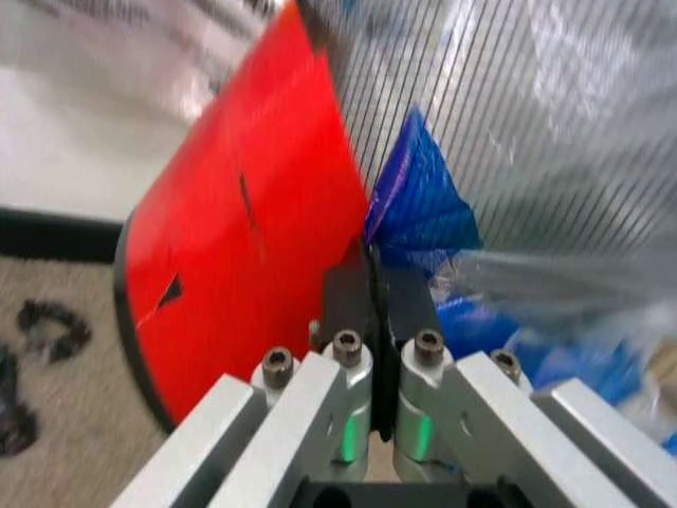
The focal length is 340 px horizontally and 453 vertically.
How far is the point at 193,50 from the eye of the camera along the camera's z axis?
0.331m

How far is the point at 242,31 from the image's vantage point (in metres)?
0.328

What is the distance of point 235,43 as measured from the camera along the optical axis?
332 millimetres

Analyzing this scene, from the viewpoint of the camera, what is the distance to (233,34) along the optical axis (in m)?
0.329

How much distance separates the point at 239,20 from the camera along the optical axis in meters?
0.325

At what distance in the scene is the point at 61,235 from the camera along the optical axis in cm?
39.7
